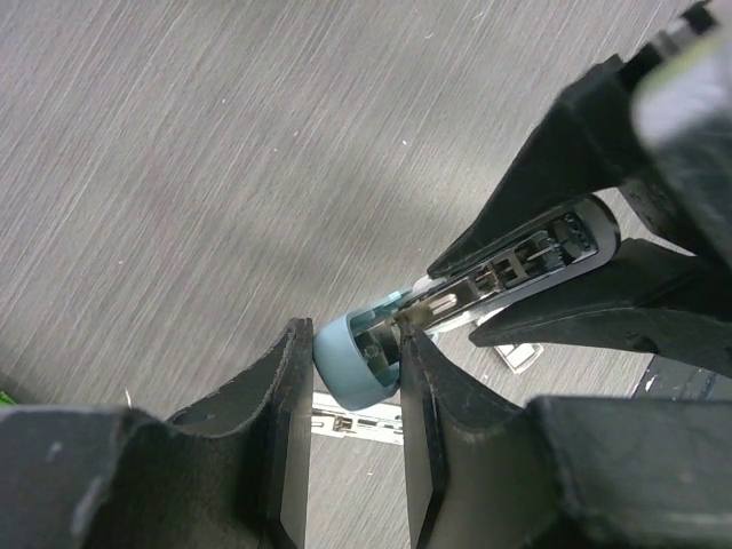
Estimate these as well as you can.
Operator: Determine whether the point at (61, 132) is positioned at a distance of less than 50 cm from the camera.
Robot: Yep
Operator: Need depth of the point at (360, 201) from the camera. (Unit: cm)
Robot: Somewhere near 37.7 cm.
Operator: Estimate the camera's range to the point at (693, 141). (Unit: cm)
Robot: I'd say 8.1 cm.
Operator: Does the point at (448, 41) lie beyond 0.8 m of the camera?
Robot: Nope
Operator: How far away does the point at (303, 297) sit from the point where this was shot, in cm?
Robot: Looks like 37.1 cm.
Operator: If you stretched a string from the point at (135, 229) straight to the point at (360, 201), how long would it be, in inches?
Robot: About 7.2 in, straight-line.
